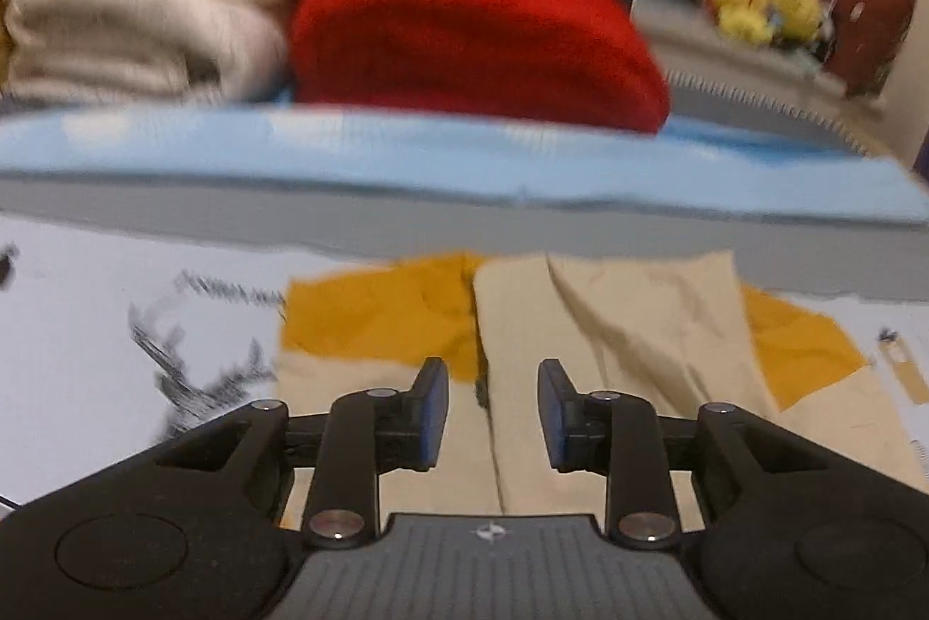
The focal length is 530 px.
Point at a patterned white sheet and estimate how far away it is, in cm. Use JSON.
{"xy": [107, 294], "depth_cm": 37.7}
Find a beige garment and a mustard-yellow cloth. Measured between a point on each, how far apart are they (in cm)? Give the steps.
Beige garment: pixel (624, 330), depth ≈ 40.1 cm
Mustard-yellow cloth: pixel (383, 316), depth ≈ 37.9 cm
Difference in the image plane ≈ 18.4 cm
Depth difference = 40.1 - 37.9 = 2.2 cm
Distance = sqrt(difference in the image plane^2 + depth difference^2) = sqrt(18.4^2 + 2.2^2) = 18.5 cm
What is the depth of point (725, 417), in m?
0.090
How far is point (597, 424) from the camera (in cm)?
10.1
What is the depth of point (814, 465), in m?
0.069
